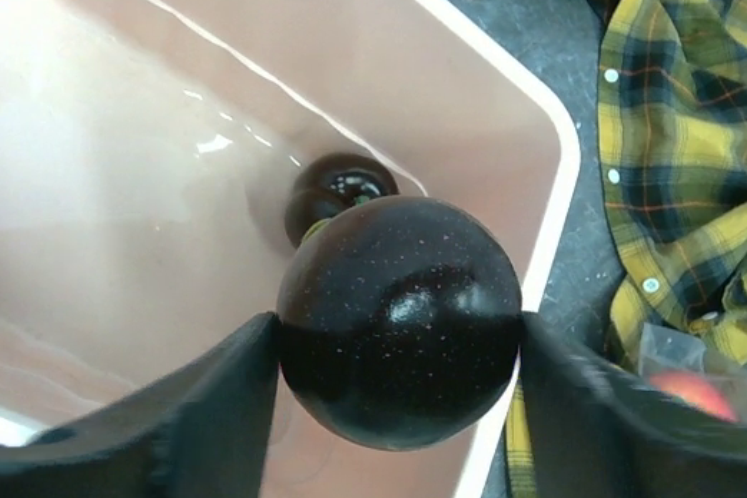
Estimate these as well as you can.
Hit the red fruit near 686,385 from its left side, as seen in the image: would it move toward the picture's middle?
no

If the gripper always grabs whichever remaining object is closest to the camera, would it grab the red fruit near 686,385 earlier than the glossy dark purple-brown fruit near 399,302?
no

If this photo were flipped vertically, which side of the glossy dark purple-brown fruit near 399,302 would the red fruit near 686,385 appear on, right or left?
right

